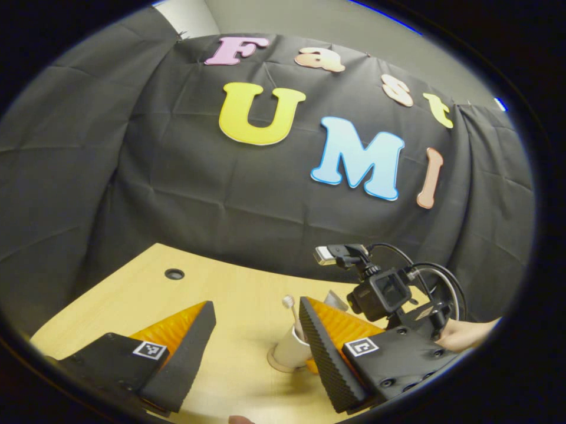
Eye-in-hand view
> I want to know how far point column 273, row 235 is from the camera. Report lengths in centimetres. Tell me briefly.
The distance from the camera to point column 273, row 235 is 77.4 cm.
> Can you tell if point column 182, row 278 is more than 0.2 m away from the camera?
yes
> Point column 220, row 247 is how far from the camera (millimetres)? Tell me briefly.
Seen from the camera, point column 220, row 247 lies at a depth of 765 mm.
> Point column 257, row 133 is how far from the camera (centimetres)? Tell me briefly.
Looking through the camera, point column 257, row 133 is about 70.8 cm away.
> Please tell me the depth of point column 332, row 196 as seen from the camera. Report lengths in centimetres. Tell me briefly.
The z-distance from the camera to point column 332, row 196 is 76.5 cm.
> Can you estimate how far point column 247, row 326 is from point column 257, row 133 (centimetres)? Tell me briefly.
A string stretched from point column 257, row 133 to point column 247, row 326 would measure 75.8 cm.
